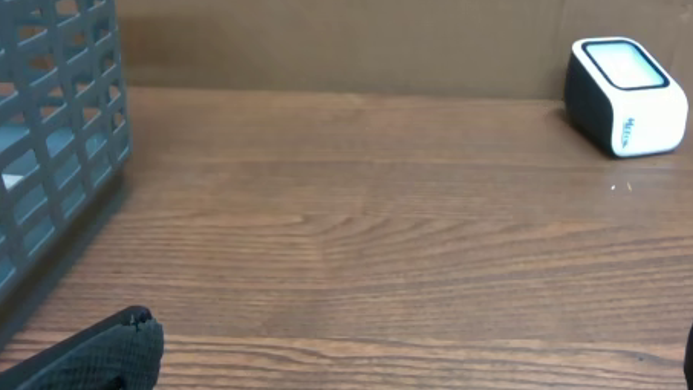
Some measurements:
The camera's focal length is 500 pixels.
Would the hand remain short of the basket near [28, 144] following a 96 mm forward move along its axis? True or false?

true

how much left or right till im lined up with the basket
(in millimeters) A rough figure will do. Tell me briefly.

224 mm to the left, approximately.

